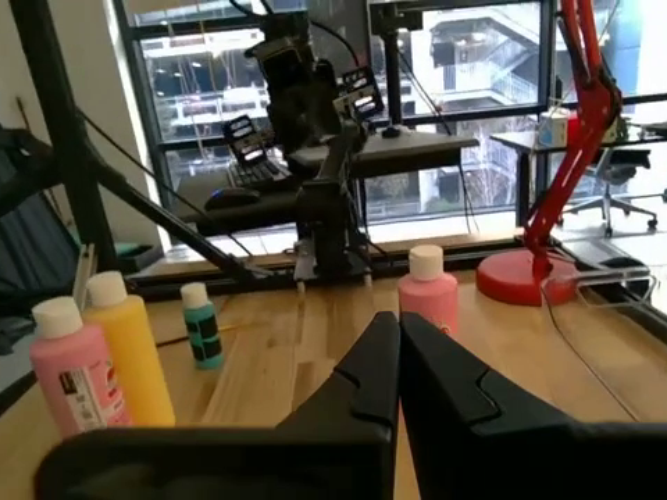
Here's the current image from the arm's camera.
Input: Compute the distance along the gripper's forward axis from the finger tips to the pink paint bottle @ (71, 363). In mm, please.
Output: Approximately 181mm.
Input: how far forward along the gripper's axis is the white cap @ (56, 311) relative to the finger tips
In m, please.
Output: Approximately 0.193m.
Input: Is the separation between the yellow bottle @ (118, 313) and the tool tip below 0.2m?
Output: No.
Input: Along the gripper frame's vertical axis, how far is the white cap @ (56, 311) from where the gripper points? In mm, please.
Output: Down 100mm.
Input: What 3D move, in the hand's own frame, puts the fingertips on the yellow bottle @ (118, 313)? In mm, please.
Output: Left 213mm, down 124mm and forward 236mm.
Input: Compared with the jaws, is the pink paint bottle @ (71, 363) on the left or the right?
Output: Left.
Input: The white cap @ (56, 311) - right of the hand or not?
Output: No.
